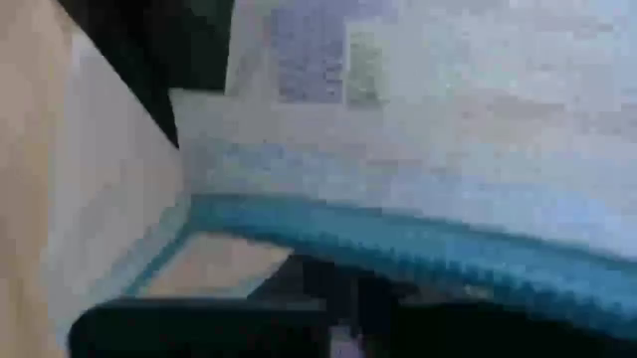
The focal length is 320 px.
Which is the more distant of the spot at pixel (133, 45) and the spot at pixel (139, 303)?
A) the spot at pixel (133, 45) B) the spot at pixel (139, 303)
A) the spot at pixel (133, 45)
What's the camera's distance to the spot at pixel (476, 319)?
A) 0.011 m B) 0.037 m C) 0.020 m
B) 0.037 m
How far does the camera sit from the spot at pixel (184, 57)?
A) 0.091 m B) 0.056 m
A) 0.091 m
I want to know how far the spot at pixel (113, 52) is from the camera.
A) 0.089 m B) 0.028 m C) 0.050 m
A) 0.089 m
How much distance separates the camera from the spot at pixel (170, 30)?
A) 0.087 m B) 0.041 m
A) 0.087 m
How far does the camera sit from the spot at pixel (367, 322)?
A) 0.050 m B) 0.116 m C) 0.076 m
C) 0.076 m
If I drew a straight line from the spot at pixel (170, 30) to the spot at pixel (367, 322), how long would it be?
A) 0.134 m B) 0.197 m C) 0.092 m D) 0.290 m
C) 0.092 m
